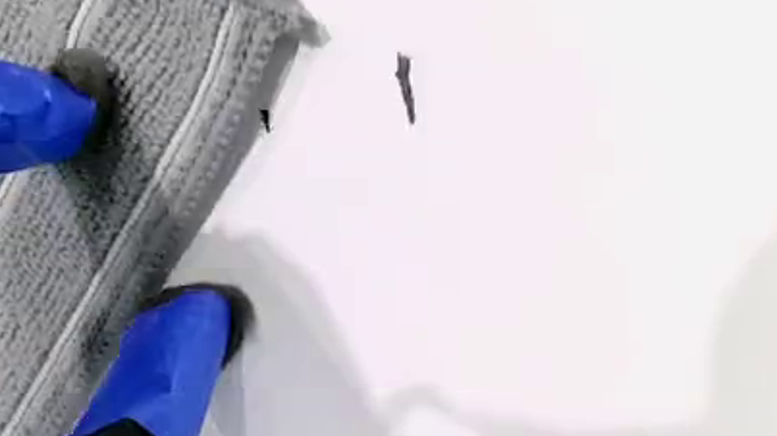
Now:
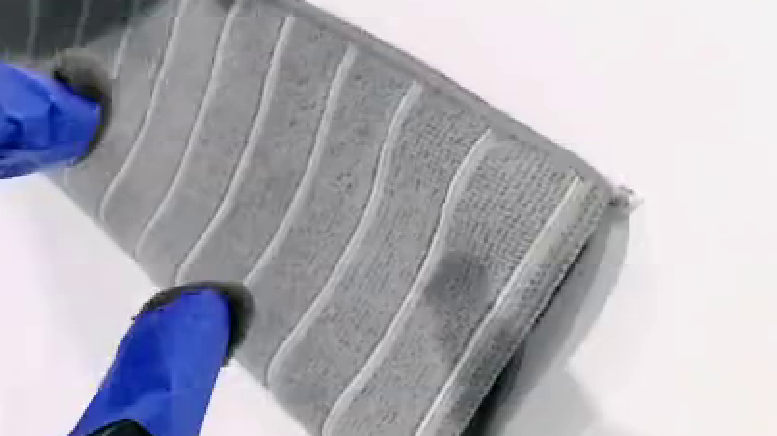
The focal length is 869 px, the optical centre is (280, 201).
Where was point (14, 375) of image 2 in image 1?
out of view
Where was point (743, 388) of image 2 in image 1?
out of view
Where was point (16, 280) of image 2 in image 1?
out of view
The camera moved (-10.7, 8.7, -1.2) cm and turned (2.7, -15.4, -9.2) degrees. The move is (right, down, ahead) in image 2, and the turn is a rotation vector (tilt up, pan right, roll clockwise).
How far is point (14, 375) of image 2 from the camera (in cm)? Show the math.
In image 1: out of view, so can't triangulate
Depth by eye ≈ 41.4 cm
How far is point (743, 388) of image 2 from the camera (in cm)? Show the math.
In image 1: out of view, so can't triangulate
Depth by eye ≈ 19.1 cm
